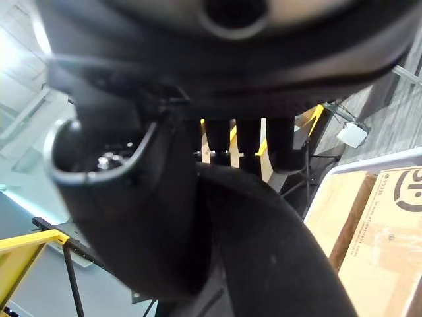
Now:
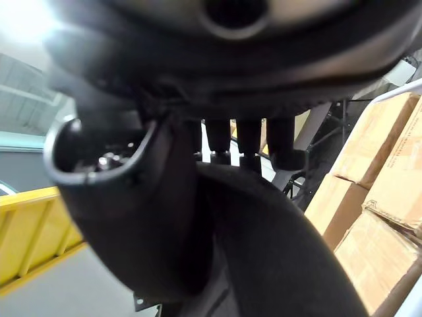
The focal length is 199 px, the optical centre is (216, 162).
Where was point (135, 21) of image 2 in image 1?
on the gripper
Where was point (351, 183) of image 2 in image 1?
hidden
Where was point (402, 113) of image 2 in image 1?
[361, 195]
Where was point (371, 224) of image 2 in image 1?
out of view
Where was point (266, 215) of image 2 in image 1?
on the gripper
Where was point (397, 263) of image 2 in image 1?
out of view
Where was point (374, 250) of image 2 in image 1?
out of view
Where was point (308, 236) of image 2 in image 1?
on the gripper
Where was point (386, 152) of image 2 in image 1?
[348, 237]
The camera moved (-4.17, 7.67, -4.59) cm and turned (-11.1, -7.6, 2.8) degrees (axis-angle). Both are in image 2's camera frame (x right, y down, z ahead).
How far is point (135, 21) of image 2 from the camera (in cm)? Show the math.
In image 1: it moves with the camera, so can't triangulate
Depth by eye: about 4.2 cm
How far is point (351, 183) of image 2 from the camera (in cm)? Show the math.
In image 1: hidden, so can't triangulate
Depth by eye: about 43.9 cm
